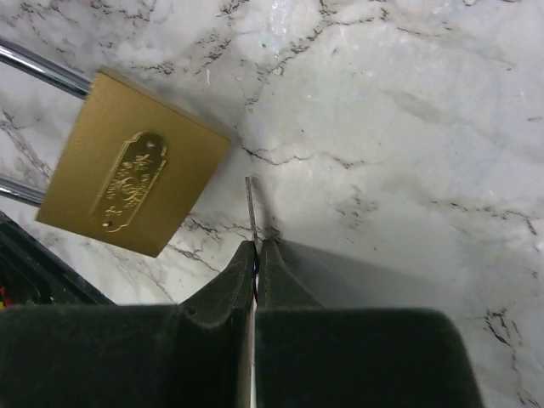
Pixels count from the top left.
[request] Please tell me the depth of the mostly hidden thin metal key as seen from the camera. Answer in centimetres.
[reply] 15.3 cm
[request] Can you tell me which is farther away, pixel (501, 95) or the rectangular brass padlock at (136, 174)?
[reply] The rectangular brass padlock at (136, 174)
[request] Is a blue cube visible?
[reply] No
